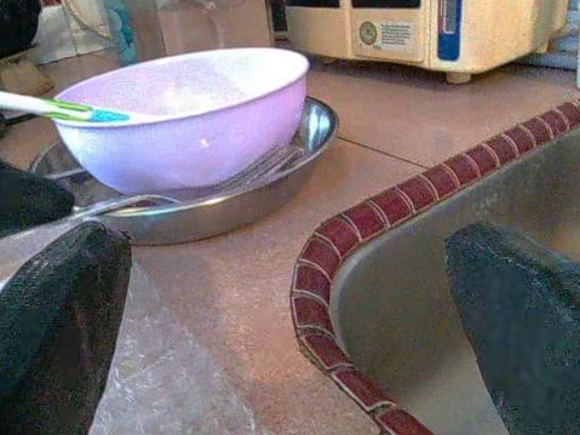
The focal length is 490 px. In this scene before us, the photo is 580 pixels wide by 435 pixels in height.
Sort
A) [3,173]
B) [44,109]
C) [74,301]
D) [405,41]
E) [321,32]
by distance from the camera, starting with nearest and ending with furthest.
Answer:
[74,301] < [3,173] < [44,109] < [405,41] < [321,32]

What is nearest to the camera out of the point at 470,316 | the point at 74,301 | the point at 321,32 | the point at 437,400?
the point at 74,301

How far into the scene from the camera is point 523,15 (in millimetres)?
360

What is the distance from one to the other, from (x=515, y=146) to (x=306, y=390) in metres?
0.224

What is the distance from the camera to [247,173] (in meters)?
0.232

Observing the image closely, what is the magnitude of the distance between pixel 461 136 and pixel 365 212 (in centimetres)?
10.7

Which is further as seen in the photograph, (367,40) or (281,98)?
(367,40)

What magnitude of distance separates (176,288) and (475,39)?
0.275 metres

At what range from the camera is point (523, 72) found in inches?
15.83

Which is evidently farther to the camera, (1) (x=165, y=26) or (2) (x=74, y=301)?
(1) (x=165, y=26)

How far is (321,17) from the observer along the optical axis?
1.452 feet

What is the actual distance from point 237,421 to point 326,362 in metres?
0.035

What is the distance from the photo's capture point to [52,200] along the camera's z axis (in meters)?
0.185

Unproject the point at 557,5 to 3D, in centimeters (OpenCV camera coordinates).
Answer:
(21.4, -17.0, 40.3)

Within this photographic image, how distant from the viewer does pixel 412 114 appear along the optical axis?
0.353m

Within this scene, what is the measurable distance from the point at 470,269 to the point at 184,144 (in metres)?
0.154

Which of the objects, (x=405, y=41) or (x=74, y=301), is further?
(x=405, y=41)

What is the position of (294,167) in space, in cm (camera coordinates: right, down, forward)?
(0.2, -2.4, 23.1)

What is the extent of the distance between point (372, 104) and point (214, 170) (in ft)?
0.626

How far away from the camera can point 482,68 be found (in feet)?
1.165

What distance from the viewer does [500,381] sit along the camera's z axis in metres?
0.086

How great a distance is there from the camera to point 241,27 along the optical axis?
0.421 meters

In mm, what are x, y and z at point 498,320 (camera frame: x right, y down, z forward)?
(35, 17, 85)
